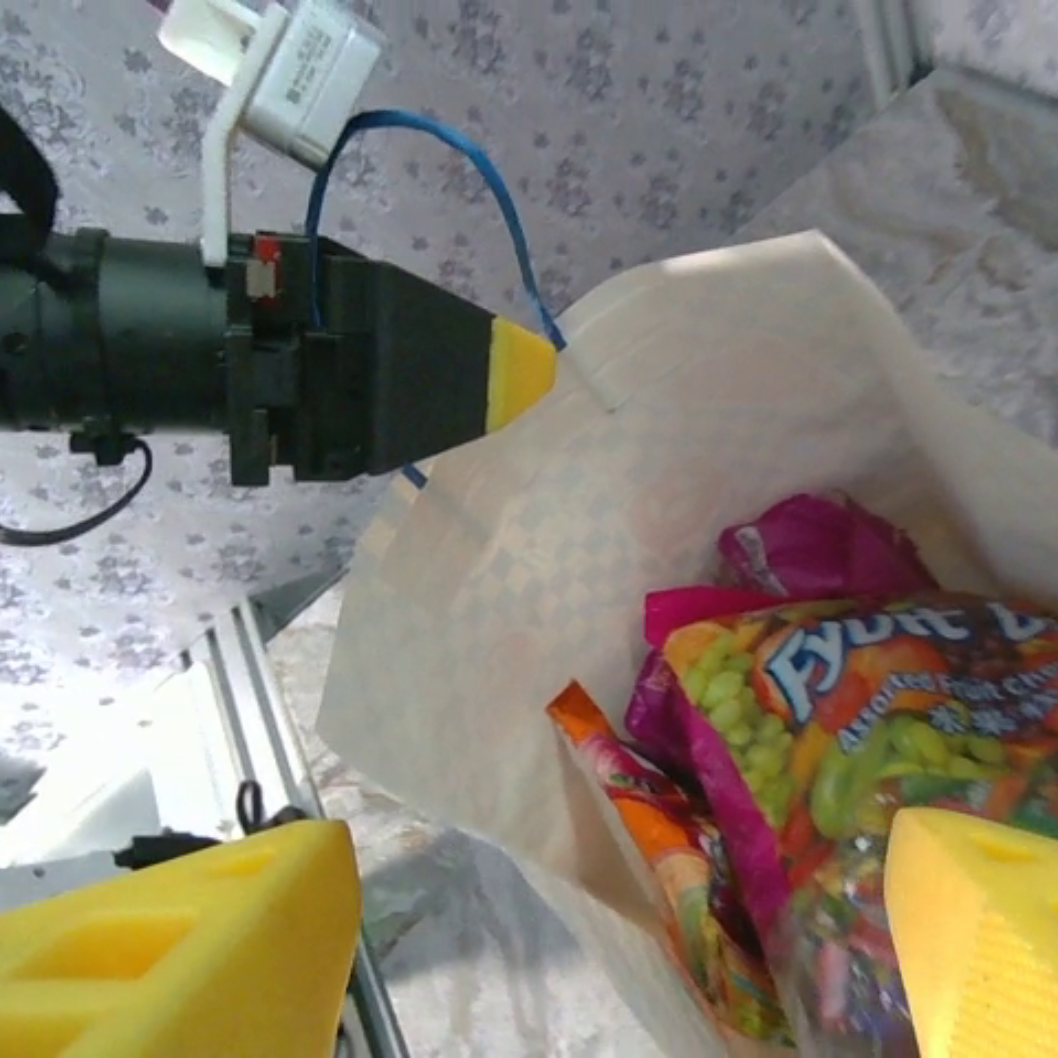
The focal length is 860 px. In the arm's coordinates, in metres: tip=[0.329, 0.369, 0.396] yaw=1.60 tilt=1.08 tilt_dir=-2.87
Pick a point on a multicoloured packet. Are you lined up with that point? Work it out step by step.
Multicoloured packet: pixel (834, 715)
Spot straight below the gripper: (982, 1032)
Offset right in the image ≈ -0.012 m
Offset up in the image ≈ 0.092 m
Image right, in the arm's axes = (cos(yaw), sin(yaw)) = (cos(1.60), sin(1.60)) = (-0.029, 1.000)
Image up, in the arm's axes = (-sin(yaw), cos(yaw)) = (-1.000, -0.029)
Move = offset right × image right + offset up × image up = -0.012 × (-0.029, 1.000) + 0.092 × (-1.000, -0.029) = (-0.092, -0.015) m
Goal = tip + move = (0.329, 0.369) + (-0.092, -0.015) = (0.237, 0.354) m
Length of the move = √((-0.092)² + (-0.015)²) = 0.093 m
Lined up (within 0.02 m)? 0.093 ≥ 0.02, so no
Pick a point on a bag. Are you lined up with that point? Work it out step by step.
Bag: pixel (735, 380)
Spot straight below the gripper: (982, 1032)
Offset right in the image ≈ -0.022 m
Offset up in the image ≈ 0.220 m
Image right, in the arm's axes = (cos(yaw), sin(yaw)) = (cos(1.60), sin(1.60)) = (-0.029, 1.000)
Image up, in the arm's axes = (-sin(yaw), cos(yaw)) = (-1.000, -0.029)
Move = offset right × image right + offset up × image up = -0.022 × (-0.029, 1.000) + 0.220 × (-1.000, -0.029) = (-0.219, -0.028) m
Goal = tip + move = (0.329, 0.369) + (-0.219, -0.028) = (0.110, 0.341) m
Length of the move = √((-0.219)² + (-0.028)²) = 0.221 m
Lined up (within 0.02 m)? 0.221 ≥ 0.02, so no
